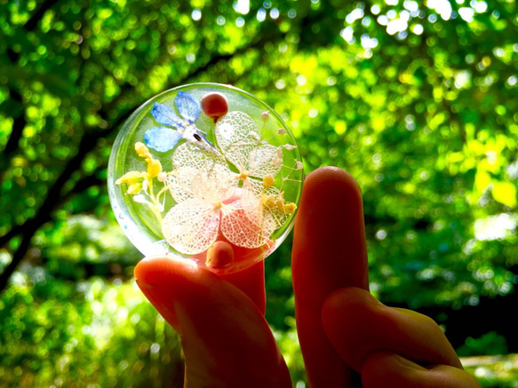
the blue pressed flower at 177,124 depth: 13.9cm
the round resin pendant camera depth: 13.7cm
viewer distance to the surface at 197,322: 13.4cm
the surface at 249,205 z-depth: 14.0cm
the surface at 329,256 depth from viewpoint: 14.5cm
